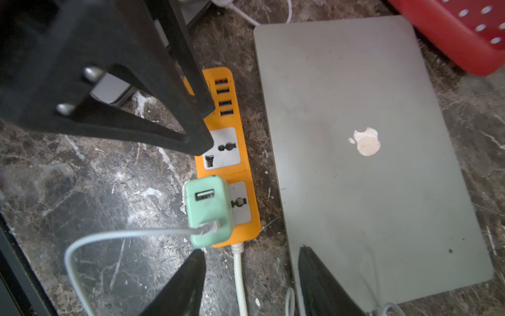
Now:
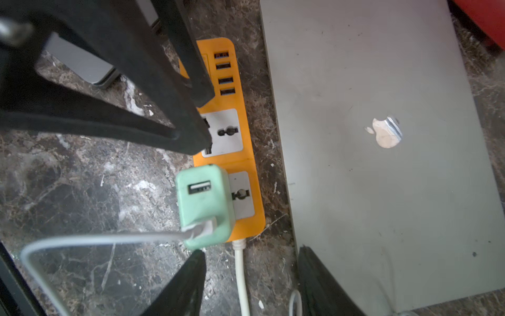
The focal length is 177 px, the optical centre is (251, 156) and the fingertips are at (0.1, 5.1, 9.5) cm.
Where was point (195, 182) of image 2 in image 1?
[201, 191]
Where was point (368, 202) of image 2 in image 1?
[352, 205]
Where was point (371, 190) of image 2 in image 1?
[355, 193]
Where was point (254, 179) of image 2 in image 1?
[250, 188]
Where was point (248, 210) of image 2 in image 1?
[245, 216]
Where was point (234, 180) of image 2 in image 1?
[233, 189]
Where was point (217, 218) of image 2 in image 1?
[220, 220]
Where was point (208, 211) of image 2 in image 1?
[212, 215]
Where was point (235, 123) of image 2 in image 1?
[233, 139]
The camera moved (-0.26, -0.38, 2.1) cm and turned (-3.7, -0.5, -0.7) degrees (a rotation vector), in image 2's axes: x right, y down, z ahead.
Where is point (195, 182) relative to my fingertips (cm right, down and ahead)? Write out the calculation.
Same point in image 1: (201, 191)
Lens distortion: small
With the camera's turn undone = (201, 191) rotated by (3.7, 0.5, 0.7) degrees = (203, 179)
Disparity in x = 203 - 195 = 8 px, too small to triangulate
Depth ~ 9.6 cm
Right of the camera = (x - centre x) * depth / focal length = (195 - 251) * 9.6 / 177 = -3.0 cm
Down from the camera = (y - centre y) * depth / focal length = (182 - 156) * 9.6 / 177 = 1.4 cm
From the fingertips = (right, down, depth) - fingertips = (-3.0, 1.4, 9.6) - (0.1, 5.1, 9.5) = (-3.1, -3.7, 0.1) cm
Between the fingers? no
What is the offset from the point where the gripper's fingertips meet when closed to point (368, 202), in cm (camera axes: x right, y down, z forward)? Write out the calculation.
Same point in image 1: (352, 205)
Lens distortion: small
With the camera's turn undone = (352, 205) rotated by (3.7, 0.5, 0.7) degrees = (352, 194)
Disparity in x = 352 - 368 = -16 px
Pixels from centre = 352 - 251 = 101 px
Depth = (focal length * move right - pixels from centre * move ahead) / disparity = (177 * (-0.26) - 101 * 2.1) / (-16) = (-46.02 - 212.1) / (-16) = -258.12 / (-16) = 16.1 cm
Right of the camera ~ 10.6 cm
Down from the camera ~ 3.9 cm
From the fingertips = (right, down, depth) - fingertips = (10.6, 3.9, 16.1) - (0.1, 5.1, 9.5) = (10.5, -1.2, 6.6) cm
Between the fingers? no
